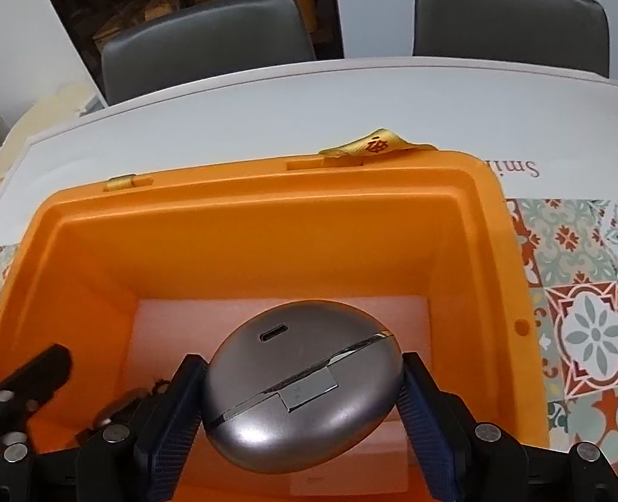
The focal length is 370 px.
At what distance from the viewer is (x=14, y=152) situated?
1098 millimetres

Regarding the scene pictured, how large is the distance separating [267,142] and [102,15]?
118.7 centimetres

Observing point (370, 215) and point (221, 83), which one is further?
point (221, 83)

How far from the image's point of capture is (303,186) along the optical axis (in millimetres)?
190

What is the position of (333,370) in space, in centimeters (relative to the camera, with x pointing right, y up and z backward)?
(0.7, -3.2, -9.4)

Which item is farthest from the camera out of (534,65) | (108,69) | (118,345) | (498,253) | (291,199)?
(108,69)

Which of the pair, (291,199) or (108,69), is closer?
(291,199)

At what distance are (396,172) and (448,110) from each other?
12.03 inches

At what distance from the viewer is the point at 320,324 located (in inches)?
4.14

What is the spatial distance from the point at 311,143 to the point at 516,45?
0.409 metres

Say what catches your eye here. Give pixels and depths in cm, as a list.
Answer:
- grey case [302,387]: 9.1 cm

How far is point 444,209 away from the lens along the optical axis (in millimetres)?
189

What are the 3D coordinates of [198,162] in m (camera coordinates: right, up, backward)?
(-0.135, 0.110, -0.428)

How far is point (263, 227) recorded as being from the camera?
0.214 metres

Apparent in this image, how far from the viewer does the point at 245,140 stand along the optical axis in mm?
436

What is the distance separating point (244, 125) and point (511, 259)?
394mm

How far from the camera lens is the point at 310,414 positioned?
8.8 cm

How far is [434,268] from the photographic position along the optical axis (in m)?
0.236
